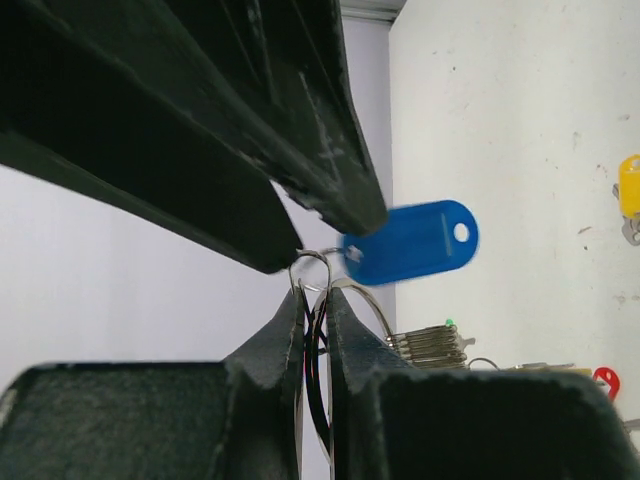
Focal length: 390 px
The depth of the spot at pixel x=433, y=52 is 64.0 centimetres.
The depth of the spot at pixel x=255, y=282 is 77.9 centimetres.
The depth of the spot at pixel x=80, y=224 is 73.5 centimetres.
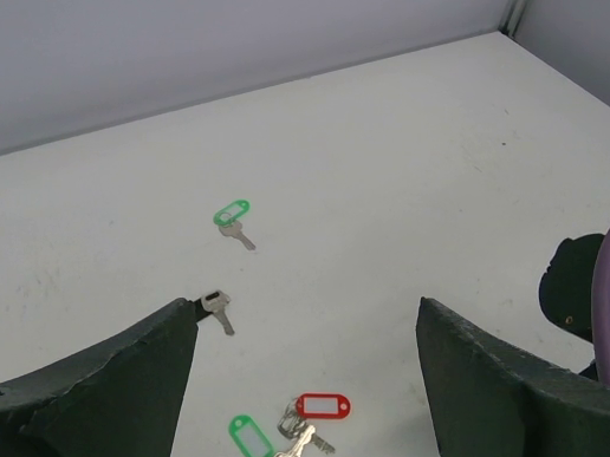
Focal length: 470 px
The depth of the spot at pixel x=370, y=113 is 69.3 centimetres.
The depth of the spot at pixel x=62, y=320 is 45.5 centimetres.
The depth of the spot at pixel x=328, y=364 is 43.4 centimetres.
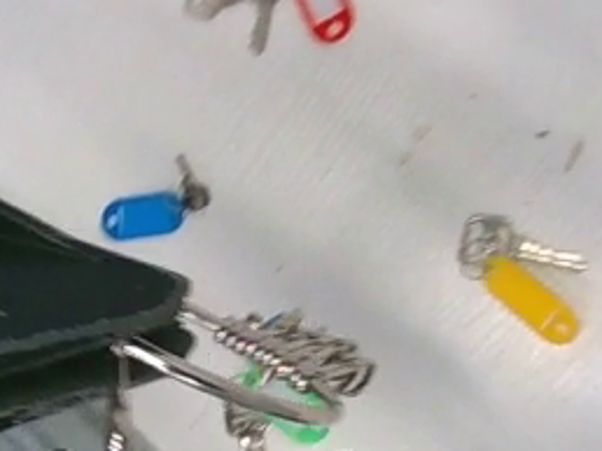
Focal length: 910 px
The depth of the spot at pixel x=40, y=269 is 18.8 centimetres.
The depth of the spot at pixel x=94, y=442 is 47.0 centimetres.
The depth of the spot at pixel x=376, y=12 is 44.8 centimetres.
